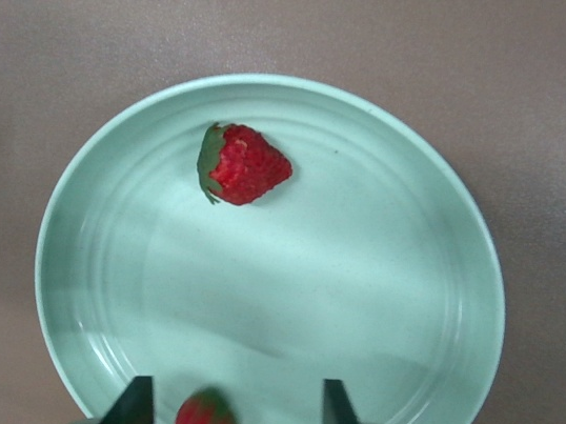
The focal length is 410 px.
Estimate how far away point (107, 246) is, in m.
0.19
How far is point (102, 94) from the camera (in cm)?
18.0
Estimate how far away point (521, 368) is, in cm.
18.3
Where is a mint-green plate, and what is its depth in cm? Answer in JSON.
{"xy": [449, 253], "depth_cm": 16.0}
